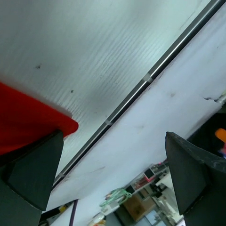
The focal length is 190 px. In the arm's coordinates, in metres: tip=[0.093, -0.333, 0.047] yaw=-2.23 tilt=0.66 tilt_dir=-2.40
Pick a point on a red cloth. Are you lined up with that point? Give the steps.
Red cloth: pixel (5, 118)
Going straight down, the gripper lands at: (90, 107)
Offset right in the picture: about -0.055 m
Offset up in the picture: about 0.041 m (as if seen from straight overhead; perspective puts the point's pixel below the landing spot)
Picture right, in the arm's axes = (cos(yaw), sin(yaw)) = (cos(-2.23), sin(-2.23)) = (-0.612, -0.790)
Picture up, in the arm's axes = (-sin(yaw), cos(yaw)) = (0.790, -0.612)
Move = offset right * picture right + offset up * picture up = -0.055 * (-0.612, -0.790) + 0.041 * (0.790, -0.612) = (0.066, 0.018) m
Target = tip + move = (0.093, -0.333) + (0.066, 0.018) = (0.159, -0.315) m
Distance to move = sqrt(0.066^2 + 0.018^2) = 0.068 m
Lined up (within 0.02 m)? 0.068 >= 0.02, so no
